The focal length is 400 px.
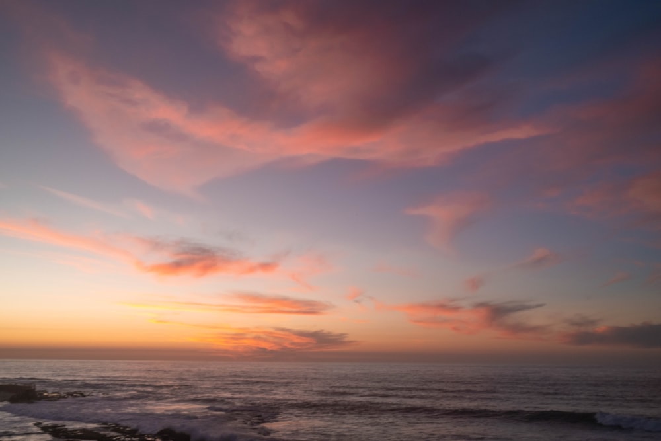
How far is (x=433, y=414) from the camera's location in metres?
39.6

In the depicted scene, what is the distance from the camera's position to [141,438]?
2473 cm

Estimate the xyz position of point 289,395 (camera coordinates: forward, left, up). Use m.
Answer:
(55.50, 5.75, -24.29)

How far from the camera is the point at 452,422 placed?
35031 millimetres

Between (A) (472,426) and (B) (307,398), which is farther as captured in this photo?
(B) (307,398)

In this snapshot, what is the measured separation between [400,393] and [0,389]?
1994 inches

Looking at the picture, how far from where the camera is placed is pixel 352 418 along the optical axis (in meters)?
35.8

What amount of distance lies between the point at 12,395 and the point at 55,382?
83.0ft

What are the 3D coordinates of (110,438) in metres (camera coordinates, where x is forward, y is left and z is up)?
(24.34, 13.42, -13.32)

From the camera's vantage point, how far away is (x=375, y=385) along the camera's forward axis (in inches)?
2803

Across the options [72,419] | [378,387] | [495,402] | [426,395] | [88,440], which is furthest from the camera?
[378,387]

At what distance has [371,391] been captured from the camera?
60.5m

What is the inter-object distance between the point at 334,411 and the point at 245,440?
17.3 metres

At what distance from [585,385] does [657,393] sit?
13248 millimetres

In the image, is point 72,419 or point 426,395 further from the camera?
point 426,395

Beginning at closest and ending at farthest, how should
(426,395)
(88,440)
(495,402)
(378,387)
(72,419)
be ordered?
(88,440)
(72,419)
(495,402)
(426,395)
(378,387)

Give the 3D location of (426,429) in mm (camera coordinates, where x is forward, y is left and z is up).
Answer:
(31641, -7580, -16577)

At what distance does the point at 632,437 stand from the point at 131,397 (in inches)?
1974

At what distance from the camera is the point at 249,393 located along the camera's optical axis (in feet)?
185

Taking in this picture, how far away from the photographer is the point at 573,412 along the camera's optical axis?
1590 inches

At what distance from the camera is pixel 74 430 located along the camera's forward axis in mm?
26734

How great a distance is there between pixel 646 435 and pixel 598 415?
730 cm

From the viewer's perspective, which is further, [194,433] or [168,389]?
[168,389]
